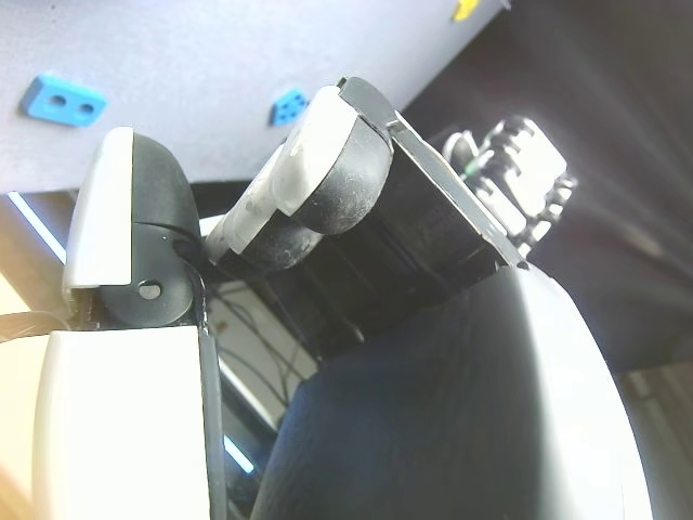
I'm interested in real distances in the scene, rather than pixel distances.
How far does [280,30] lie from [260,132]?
0.528 ft

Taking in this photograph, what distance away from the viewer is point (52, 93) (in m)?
0.224

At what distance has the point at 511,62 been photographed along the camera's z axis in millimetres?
804

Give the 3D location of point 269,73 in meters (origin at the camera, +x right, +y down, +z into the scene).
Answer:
(-0.111, -0.223, 0.389)

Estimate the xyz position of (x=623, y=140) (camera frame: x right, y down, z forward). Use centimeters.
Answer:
(53.3, -28.9, 74.8)

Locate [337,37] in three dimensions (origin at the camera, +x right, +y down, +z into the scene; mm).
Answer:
(-41, -292, 434)

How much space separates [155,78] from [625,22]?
0.821 meters

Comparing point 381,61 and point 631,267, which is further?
point 631,267

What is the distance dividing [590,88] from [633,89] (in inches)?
3.12

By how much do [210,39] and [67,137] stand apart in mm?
135

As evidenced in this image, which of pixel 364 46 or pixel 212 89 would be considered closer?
pixel 212 89

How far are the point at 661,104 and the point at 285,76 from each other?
724mm

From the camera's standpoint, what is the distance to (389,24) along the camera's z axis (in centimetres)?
50.2

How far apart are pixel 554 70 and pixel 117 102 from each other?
831 mm

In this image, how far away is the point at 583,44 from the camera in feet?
2.349

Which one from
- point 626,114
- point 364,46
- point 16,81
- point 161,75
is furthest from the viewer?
point 626,114

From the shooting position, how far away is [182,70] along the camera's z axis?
0.299m

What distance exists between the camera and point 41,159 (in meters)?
0.264

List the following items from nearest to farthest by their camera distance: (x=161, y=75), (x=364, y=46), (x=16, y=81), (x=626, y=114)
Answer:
1. (x=16, y=81)
2. (x=161, y=75)
3. (x=364, y=46)
4. (x=626, y=114)

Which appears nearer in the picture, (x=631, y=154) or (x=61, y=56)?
(x=61, y=56)

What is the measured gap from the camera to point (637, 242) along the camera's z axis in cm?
82.1

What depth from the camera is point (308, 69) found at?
444mm

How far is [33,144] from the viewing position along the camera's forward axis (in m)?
0.249
